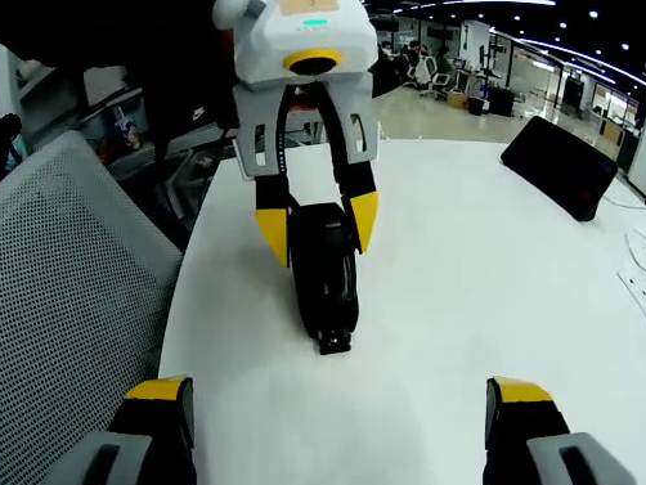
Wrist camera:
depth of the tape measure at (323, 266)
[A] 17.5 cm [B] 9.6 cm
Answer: A
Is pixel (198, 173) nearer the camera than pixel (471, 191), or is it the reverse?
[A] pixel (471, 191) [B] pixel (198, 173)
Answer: A
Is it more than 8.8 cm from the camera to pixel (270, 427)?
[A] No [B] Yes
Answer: B
